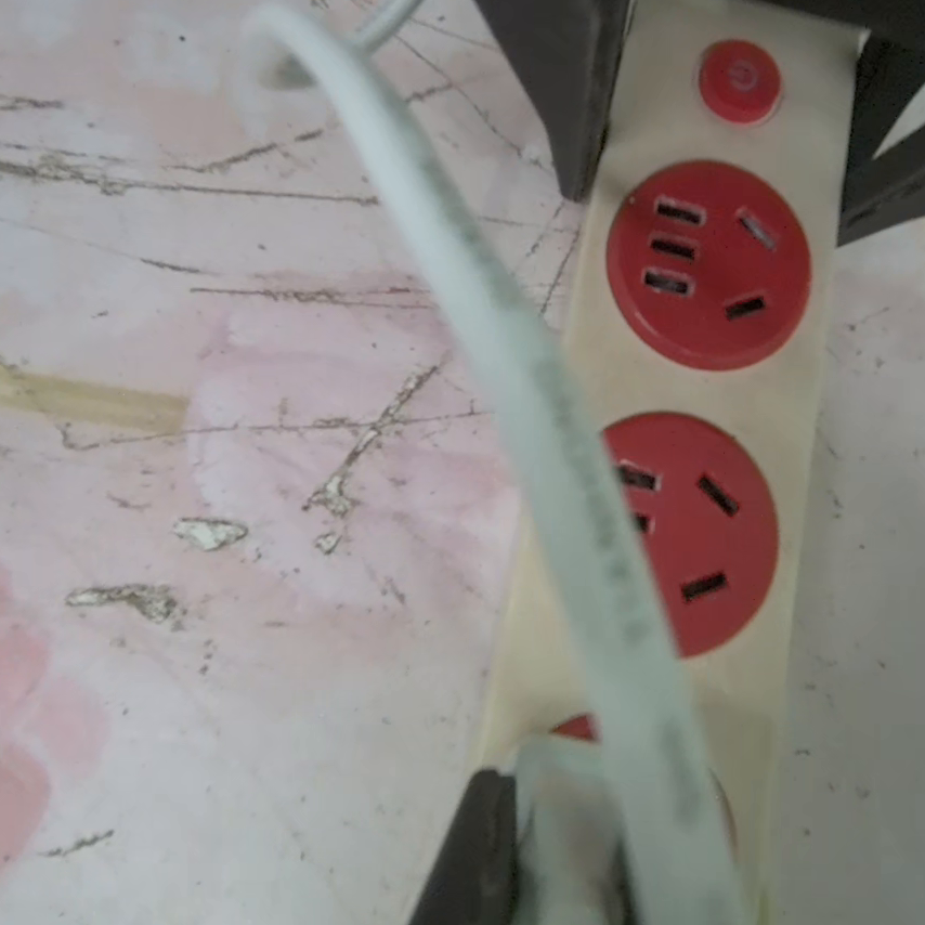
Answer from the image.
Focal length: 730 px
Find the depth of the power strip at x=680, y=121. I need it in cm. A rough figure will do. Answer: 13 cm.
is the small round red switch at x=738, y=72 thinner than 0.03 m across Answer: Yes.
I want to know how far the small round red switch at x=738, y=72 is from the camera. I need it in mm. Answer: 135 mm.
